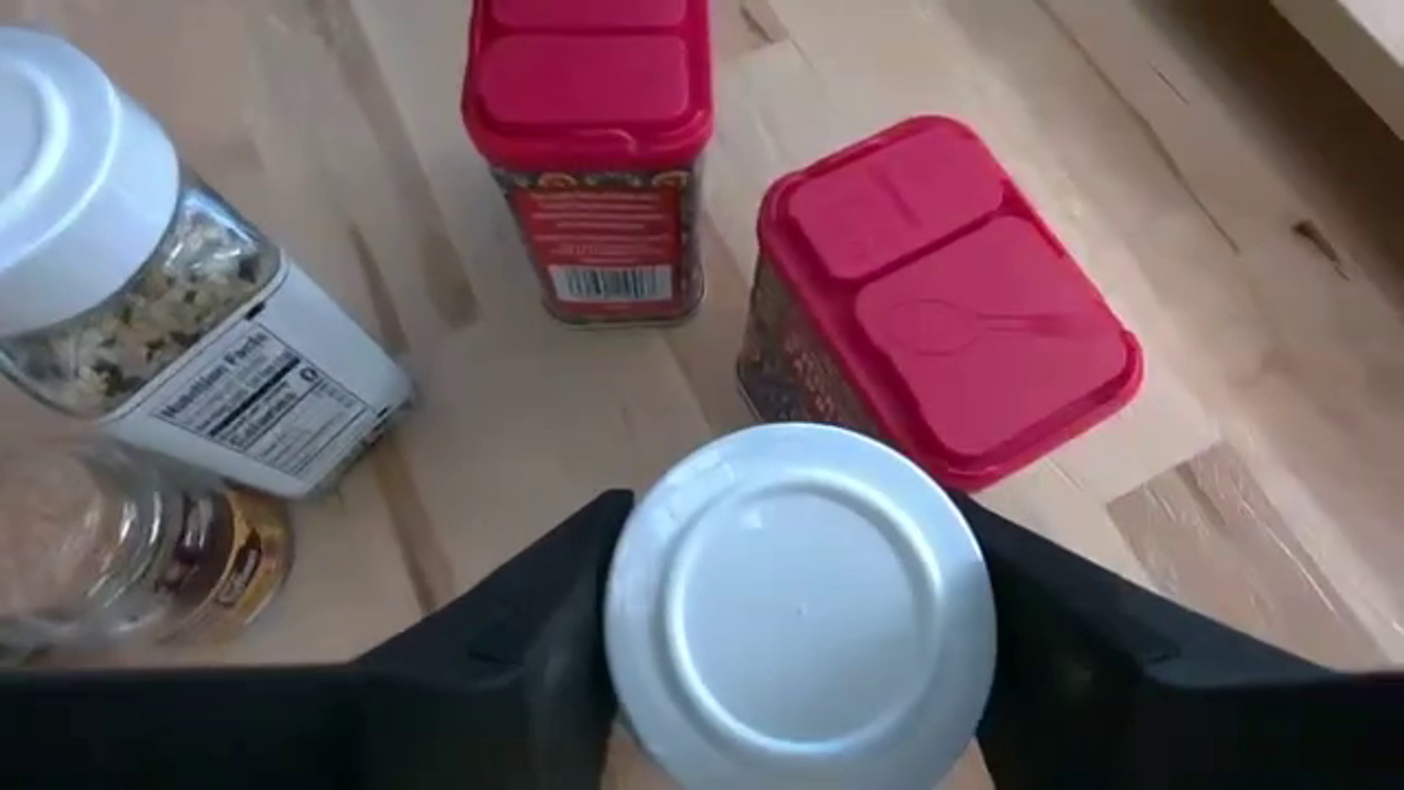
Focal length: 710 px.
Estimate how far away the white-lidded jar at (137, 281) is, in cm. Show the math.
Actual size ≈ 4.1 cm
Edge pixels: (26, 392), (221, 199)
Size in the image = √((221 - 26)² + (392 - 199)²) = 274 px
Depth = focal length × actual size / size in the image = 710 × 4.1 / 274 = 10.6 cm
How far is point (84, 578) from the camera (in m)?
0.126
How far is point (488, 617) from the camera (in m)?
0.066
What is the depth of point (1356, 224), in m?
0.225
